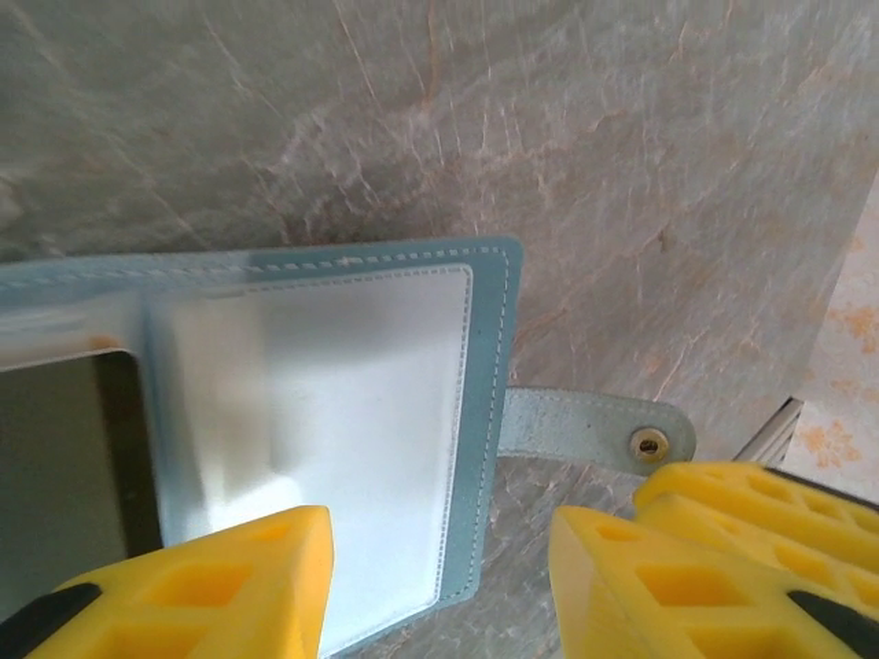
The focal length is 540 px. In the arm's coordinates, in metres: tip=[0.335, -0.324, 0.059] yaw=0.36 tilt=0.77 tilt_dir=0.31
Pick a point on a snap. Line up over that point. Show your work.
Snap: pixel (650, 445)
Going straight down, the gripper lands at: (350, 458)
Offset right in the picture ≈ 0.070 m
Offset up in the picture ≈ -0.020 m (measured parallel to the ground, though from here the point appears above the landing spot)
Picture right, in the arm's axes = (cos(yaw), sin(yaw)) = (cos(0.36), sin(0.36)) = (0.936, 0.352)
Picture up, in the arm's axes = (-sin(yaw), cos(yaw)) = (-0.352, 0.936)
Move = offset right × picture right + offset up × picture up = 0.070 × (0.936, 0.352) + (-0.020) × (-0.352, 0.936) = (0.073, 0.006) m
Goal = tip + move = (0.335, -0.324) + (0.073, 0.006) = (0.408, -0.318) m
Distance to move = √(0.073² + 0.006²) = 0.073 m
Lined up before the move (within 0.02 m)? 0.073 ≥ 0.02, so no
